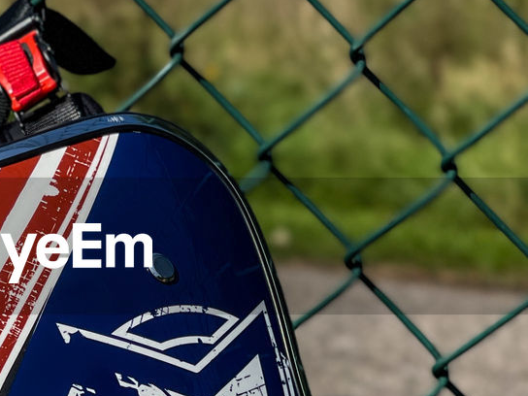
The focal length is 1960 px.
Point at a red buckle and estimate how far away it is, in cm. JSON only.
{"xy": [22, 71], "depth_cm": 76.1}
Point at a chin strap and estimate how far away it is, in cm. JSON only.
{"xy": [17, 85], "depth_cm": 76.1}
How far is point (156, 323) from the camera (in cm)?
68.6
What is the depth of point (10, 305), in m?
0.682
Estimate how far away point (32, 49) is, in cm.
76.2
